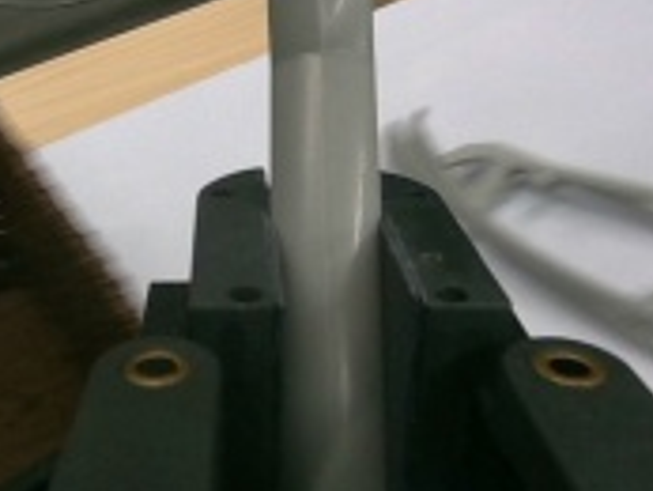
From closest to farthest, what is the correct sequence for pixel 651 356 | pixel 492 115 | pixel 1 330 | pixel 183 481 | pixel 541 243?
pixel 183 481, pixel 1 330, pixel 651 356, pixel 541 243, pixel 492 115

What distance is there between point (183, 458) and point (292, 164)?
4.8 cm

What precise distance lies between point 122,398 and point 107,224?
402 millimetres

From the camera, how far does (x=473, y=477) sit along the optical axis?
0.274ft

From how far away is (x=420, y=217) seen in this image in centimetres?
9.9

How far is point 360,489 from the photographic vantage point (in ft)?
0.294

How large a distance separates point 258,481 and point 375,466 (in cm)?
1.4

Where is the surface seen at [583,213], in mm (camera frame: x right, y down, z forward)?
(152, -20, 507)

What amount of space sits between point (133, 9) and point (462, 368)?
5.804 feet

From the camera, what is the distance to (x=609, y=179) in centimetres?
51.3

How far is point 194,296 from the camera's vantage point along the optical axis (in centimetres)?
8.0

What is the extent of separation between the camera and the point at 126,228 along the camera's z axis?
0.453 m

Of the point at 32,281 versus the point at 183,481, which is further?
the point at 32,281

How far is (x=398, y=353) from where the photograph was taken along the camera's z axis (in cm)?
8.7

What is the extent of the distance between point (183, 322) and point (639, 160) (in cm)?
50.6

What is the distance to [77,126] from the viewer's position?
0.521 m

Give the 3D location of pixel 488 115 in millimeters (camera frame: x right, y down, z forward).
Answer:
(107, -87, 554)

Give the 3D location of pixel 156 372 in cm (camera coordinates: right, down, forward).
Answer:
(-1.5, 1.1, 7.3)

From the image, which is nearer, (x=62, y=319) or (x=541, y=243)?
(x=62, y=319)

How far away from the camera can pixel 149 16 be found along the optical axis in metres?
1.698

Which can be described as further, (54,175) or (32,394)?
(54,175)

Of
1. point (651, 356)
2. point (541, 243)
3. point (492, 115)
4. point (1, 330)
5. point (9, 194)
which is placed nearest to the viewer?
point (9, 194)
